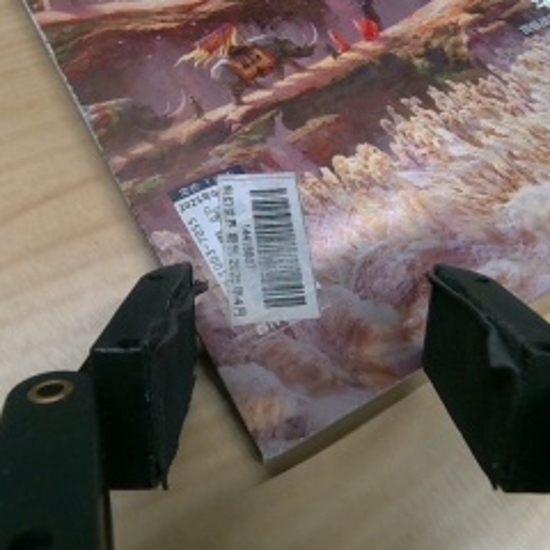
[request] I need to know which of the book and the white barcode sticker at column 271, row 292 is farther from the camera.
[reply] The book
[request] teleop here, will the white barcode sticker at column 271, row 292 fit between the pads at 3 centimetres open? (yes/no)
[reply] Yes
